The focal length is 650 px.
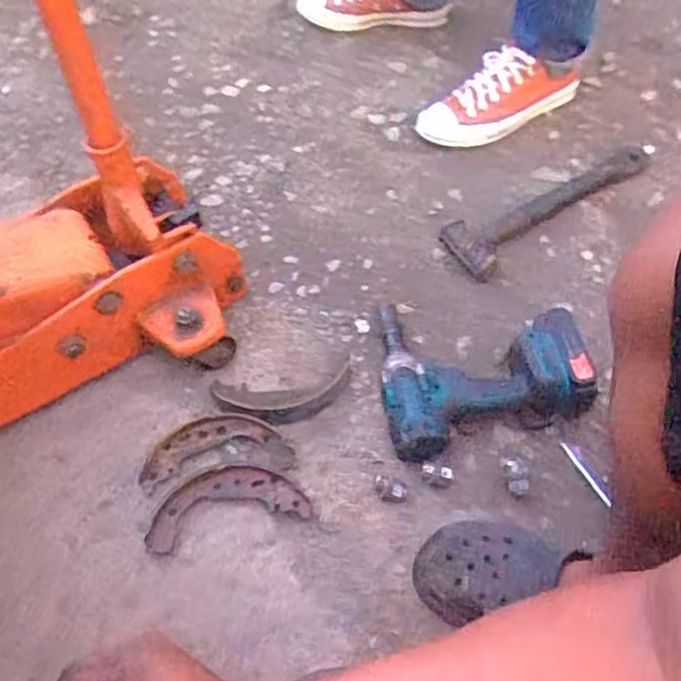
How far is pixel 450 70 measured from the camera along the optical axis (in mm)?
1304

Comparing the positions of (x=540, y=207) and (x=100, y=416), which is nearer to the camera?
(x=100, y=416)

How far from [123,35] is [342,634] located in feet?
3.455

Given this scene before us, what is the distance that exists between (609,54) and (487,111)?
0.205m

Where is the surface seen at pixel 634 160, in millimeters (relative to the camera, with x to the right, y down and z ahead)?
(429, -263, 951)

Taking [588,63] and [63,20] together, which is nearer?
[63,20]

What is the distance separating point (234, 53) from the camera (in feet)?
4.044

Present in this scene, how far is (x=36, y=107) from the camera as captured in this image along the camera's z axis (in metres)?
1.133

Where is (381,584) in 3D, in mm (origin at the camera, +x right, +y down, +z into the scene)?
(43, 254, 680)

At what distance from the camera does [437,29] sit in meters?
1.143

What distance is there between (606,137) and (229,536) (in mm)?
803

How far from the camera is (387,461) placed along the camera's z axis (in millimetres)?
758

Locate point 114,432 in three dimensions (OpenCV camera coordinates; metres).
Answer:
(-0.274, 0.112, 0.791)

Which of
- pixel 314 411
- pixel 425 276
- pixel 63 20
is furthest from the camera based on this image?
pixel 425 276

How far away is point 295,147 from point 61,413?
0.537m

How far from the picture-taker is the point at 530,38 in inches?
33.66

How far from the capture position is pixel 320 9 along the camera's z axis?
3.888ft

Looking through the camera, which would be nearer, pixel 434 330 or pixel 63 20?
pixel 63 20

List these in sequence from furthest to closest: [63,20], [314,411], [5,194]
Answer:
[5,194] > [314,411] > [63,20]

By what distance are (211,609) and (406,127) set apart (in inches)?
29.54

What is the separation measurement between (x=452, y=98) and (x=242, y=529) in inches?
26.83

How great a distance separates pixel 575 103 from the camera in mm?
1009

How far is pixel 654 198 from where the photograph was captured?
36.75 inches
